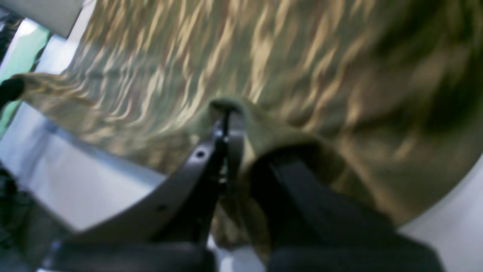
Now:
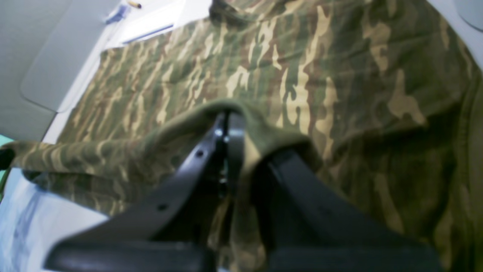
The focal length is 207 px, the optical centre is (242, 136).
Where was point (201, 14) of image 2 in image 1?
out of view
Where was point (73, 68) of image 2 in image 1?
out of view
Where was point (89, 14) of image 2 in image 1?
out of view
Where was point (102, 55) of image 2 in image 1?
out of view
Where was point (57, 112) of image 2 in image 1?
[80, 4]
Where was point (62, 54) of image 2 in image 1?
out of view
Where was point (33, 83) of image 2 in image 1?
out of view
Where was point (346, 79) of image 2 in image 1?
out of view
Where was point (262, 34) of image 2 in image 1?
out of view
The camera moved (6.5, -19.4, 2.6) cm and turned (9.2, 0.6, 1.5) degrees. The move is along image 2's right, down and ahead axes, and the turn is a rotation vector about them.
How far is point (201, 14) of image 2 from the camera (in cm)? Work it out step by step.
Same point in image 1: out of view, so can't triangulate
Estimated depth ≈ 43.8 cm
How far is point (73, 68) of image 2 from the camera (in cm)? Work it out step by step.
Same point in image 1: out of view, so can't triangulate
Estimated depth ≈ 61.8 cm
